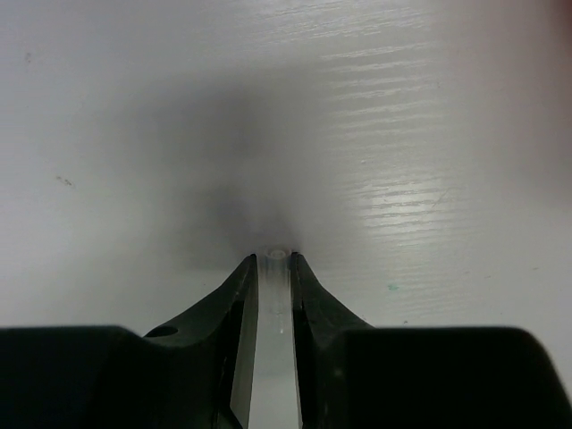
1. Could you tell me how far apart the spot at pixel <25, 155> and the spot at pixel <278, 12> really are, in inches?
Taking depth into account, the spot at pixel <25, 155> and the spot at pixel <278, 12> are 4.1 in apart.
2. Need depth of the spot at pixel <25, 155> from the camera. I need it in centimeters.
The camera sees the spot at pixel <25, 155> at a depth of 12.9 cm.
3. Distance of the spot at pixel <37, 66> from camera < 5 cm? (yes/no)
no
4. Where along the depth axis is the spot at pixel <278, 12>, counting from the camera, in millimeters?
From where the picture was taken, the spot at pixel <278, 12> is about 109 mm away.
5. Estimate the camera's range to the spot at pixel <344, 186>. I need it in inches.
The z-distance from the camera to the spot at pixel <344, 186> is 5.3 in.
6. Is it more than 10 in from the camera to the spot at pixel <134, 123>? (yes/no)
no
